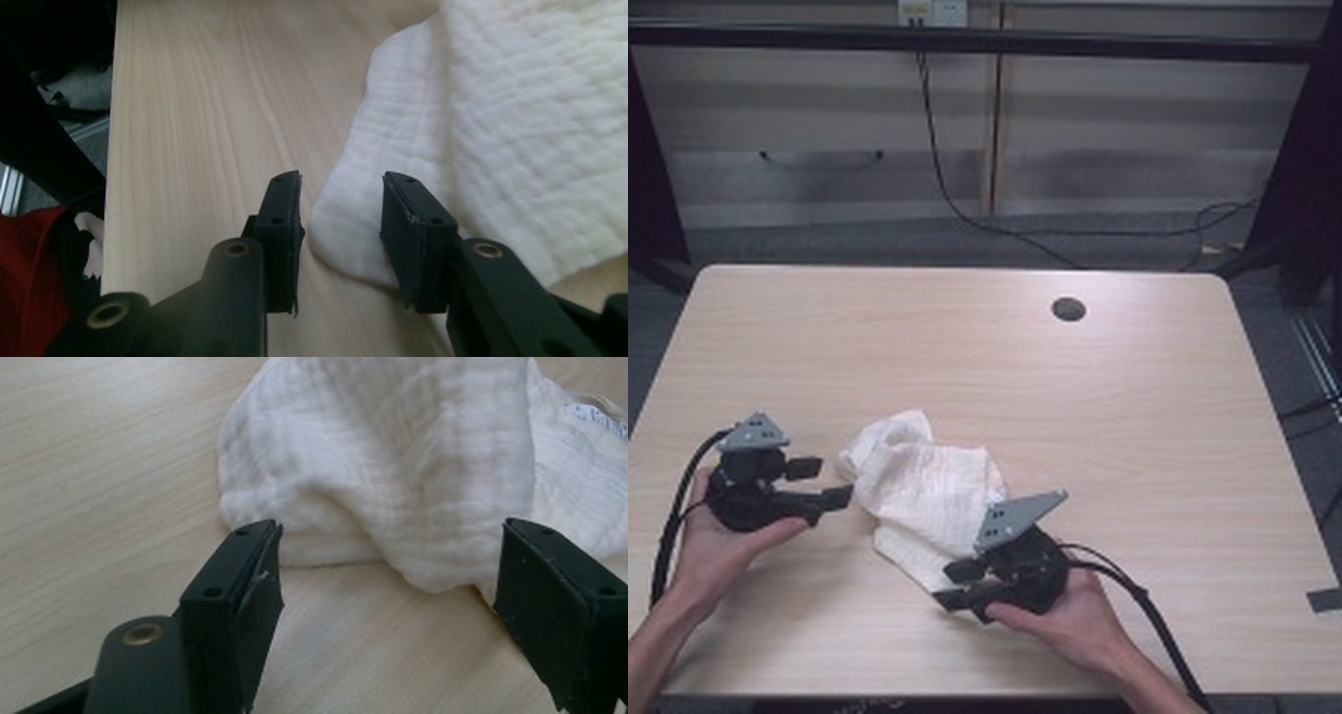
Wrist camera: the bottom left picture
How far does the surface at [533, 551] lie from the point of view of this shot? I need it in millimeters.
81 millimeters.

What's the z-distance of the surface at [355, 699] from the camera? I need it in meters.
0.136 meters.

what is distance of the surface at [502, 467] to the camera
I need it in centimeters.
12.5 centimeters.

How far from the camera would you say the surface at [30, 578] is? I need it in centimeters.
14.6 centimeters.

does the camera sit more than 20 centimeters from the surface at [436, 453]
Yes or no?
No.

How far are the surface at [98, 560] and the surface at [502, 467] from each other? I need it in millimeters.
135 millimeters.

